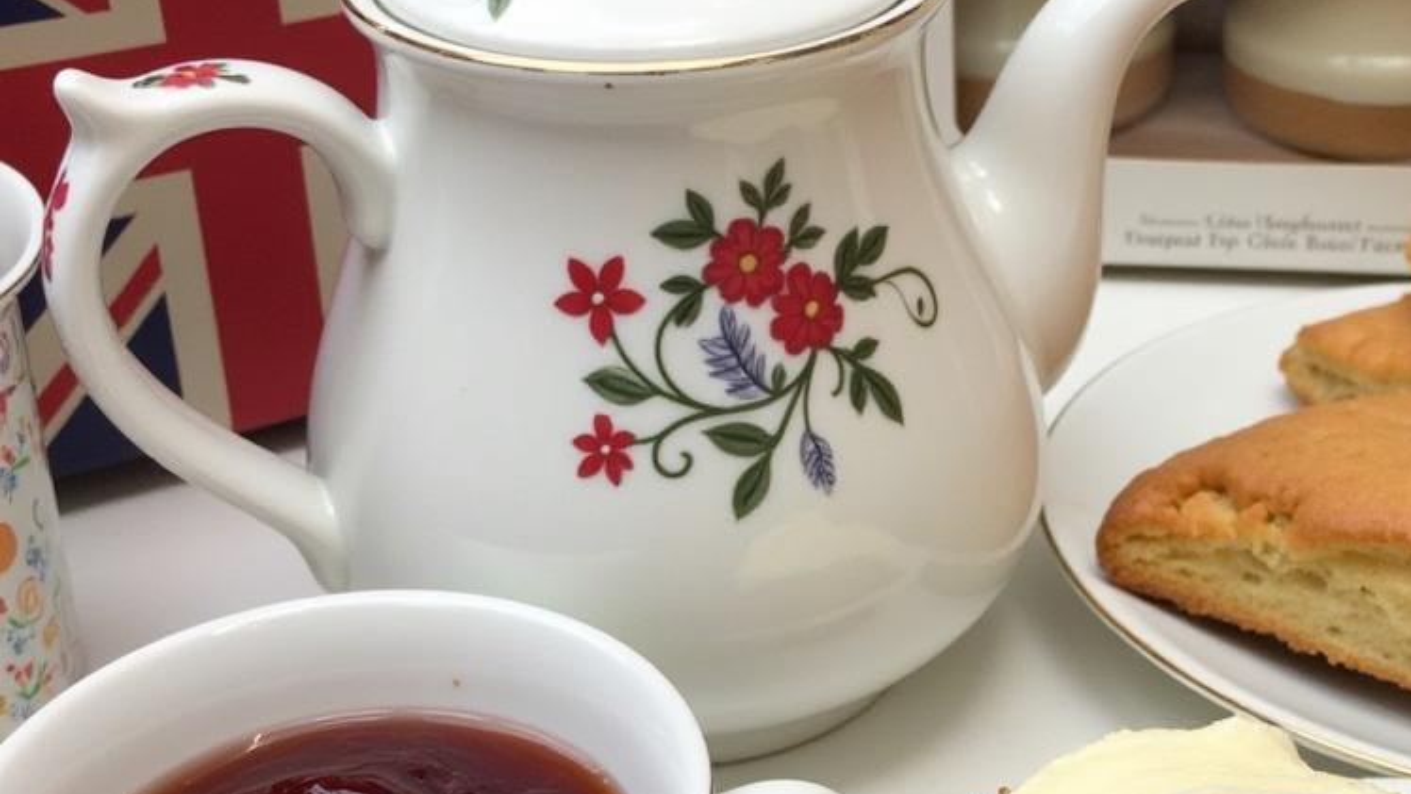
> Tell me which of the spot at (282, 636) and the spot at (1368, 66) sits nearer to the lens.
The spot at (282, 636)
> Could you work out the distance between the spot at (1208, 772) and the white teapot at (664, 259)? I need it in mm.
Approximately 119 millimeters
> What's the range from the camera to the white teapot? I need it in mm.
Approximately 520 millimeters
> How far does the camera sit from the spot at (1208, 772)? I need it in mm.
Approximately 491 millimeters
